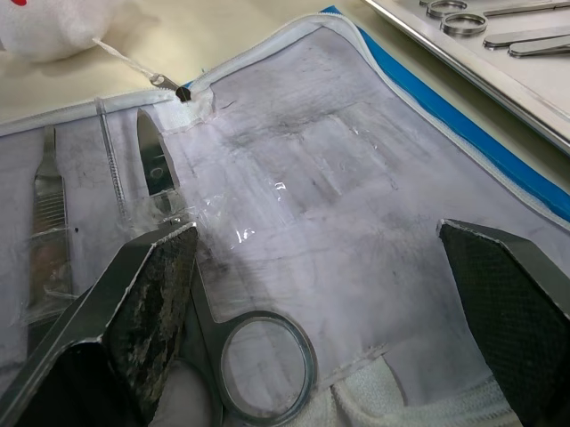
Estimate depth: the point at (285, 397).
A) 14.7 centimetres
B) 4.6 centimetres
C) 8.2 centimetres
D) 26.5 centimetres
C
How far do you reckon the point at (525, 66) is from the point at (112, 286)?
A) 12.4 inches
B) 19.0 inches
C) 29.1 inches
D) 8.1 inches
D
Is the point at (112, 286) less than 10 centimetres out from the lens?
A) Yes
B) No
A
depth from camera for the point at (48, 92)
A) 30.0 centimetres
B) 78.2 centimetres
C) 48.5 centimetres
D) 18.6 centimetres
D
